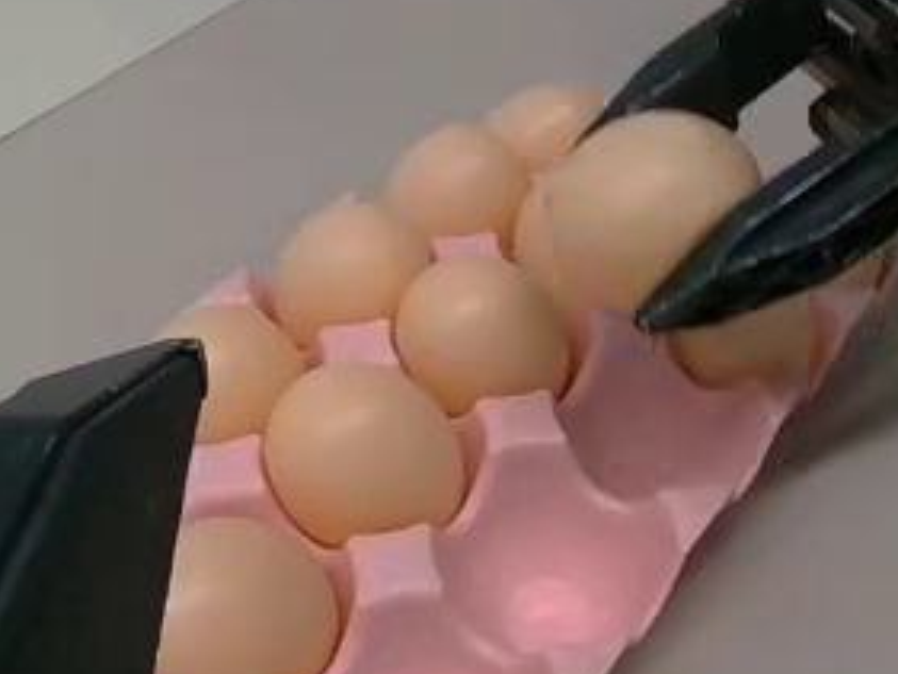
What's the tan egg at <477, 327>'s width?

3.8cm

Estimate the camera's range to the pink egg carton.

25.3cm

